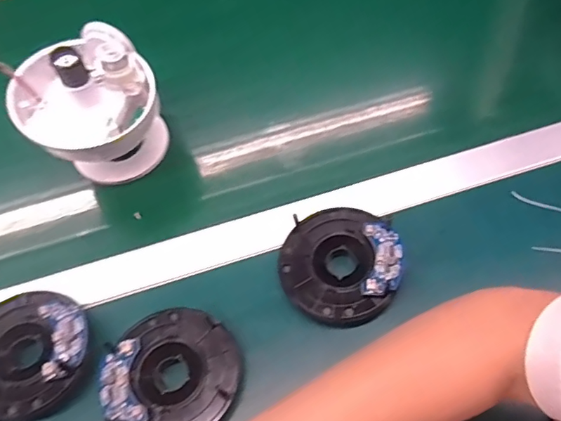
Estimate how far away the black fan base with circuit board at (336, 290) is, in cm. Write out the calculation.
Edge pixels: (277, 267), (402, 267)
True size ≈ 10.4 cm
Size in the image = 402 - 277 = 125 px
Focal length ≈ 480 px
Distance from the camera = focal length * true size / size in the image = 480 * 10.4 / 125 = 39.9 cm
